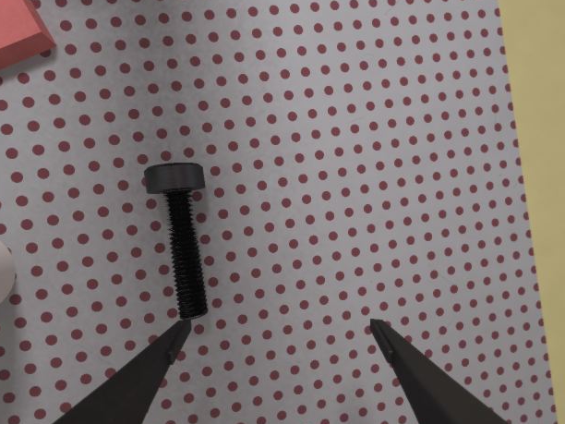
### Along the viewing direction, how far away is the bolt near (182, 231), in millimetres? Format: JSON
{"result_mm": 196}

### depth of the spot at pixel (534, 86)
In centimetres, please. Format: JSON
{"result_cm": 107.1}

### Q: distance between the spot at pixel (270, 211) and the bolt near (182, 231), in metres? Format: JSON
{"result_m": 0.068}

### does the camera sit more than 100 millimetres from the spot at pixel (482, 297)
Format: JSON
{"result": true}

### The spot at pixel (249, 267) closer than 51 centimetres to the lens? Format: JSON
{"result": true}

